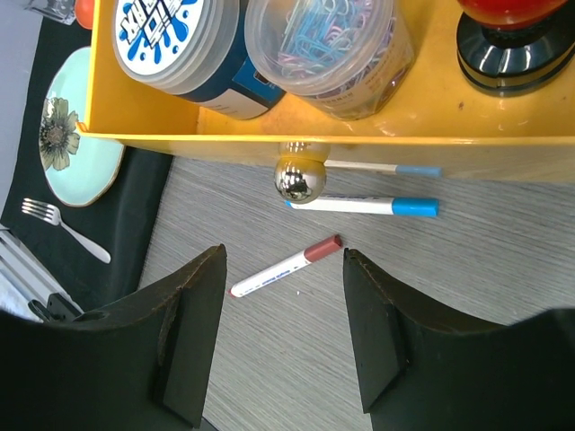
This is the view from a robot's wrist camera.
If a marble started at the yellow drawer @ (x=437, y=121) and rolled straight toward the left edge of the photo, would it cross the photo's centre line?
Yes
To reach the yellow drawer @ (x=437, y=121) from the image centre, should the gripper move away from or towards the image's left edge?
Away from
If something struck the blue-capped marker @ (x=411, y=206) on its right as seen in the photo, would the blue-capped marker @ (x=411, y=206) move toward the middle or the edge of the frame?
The middle
